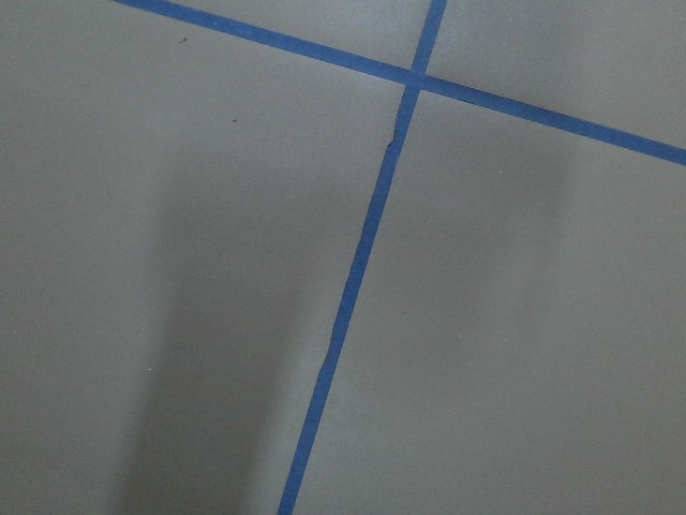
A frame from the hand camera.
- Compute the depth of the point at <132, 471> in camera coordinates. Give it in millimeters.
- Around 345 millimeters.
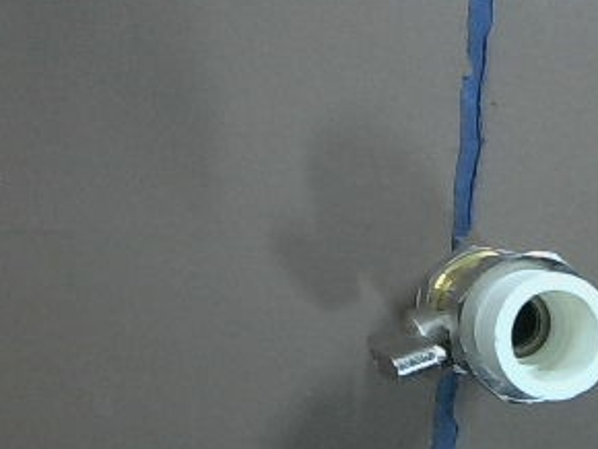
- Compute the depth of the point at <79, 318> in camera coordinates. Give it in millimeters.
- Around 323 millimeters.
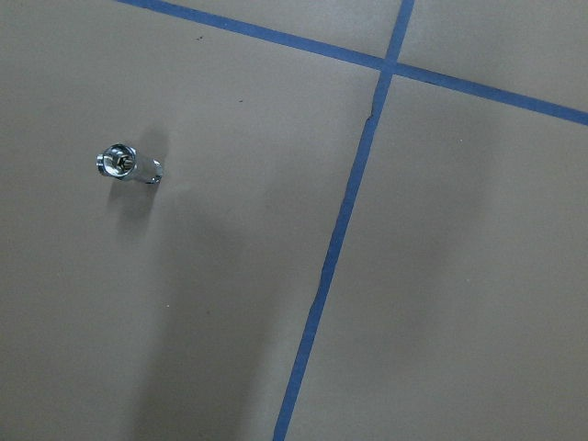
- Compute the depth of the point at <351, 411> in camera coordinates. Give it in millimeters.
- Around 341 millimeters.
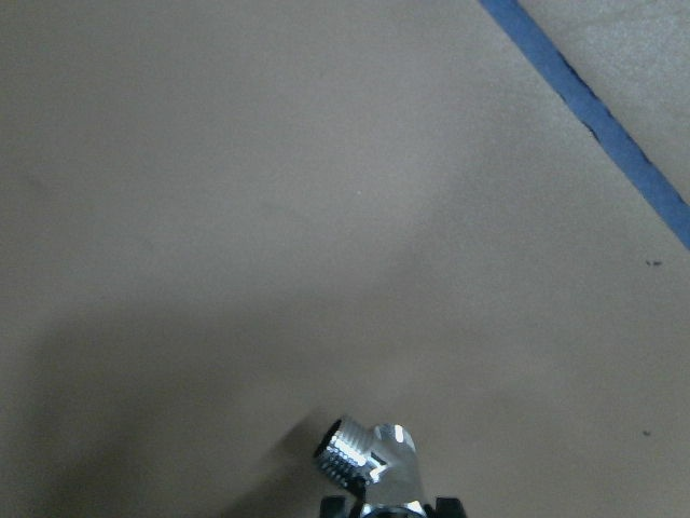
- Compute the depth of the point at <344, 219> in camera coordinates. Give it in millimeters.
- Around 184 millimeters.
